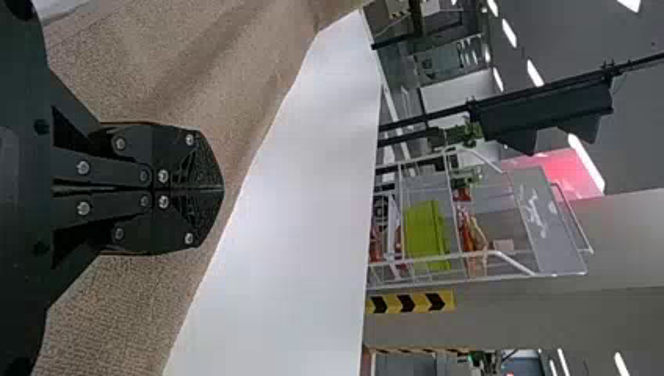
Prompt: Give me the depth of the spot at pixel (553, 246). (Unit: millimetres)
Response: About 1697mm from the camera.

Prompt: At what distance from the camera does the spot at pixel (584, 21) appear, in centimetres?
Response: It's roughly 398.5cm from the lens.

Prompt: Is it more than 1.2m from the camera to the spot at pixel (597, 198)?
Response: Yep.

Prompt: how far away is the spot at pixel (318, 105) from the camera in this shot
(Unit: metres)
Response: Maybe 0.523m.

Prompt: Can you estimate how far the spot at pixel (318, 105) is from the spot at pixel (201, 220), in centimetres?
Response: Straight line: 37.7cm.

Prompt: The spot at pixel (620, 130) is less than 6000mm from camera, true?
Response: Yep.

